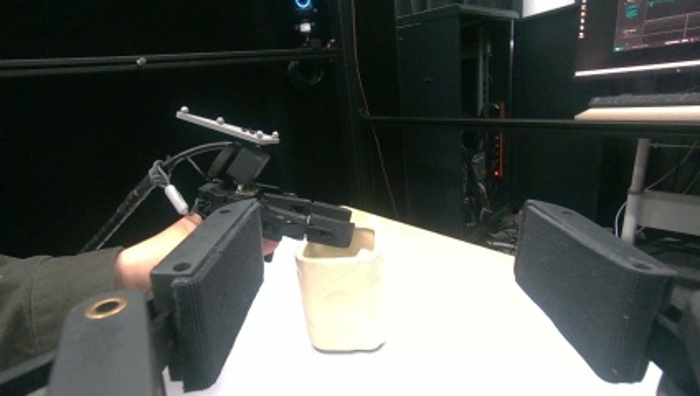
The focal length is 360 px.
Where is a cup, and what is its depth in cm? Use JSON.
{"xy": [344, 301], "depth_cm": 33.1}
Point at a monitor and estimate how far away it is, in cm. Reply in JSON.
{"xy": [641, 32], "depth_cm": 124.2}
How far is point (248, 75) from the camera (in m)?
1.29
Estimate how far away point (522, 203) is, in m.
2.12
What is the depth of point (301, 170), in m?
1.51
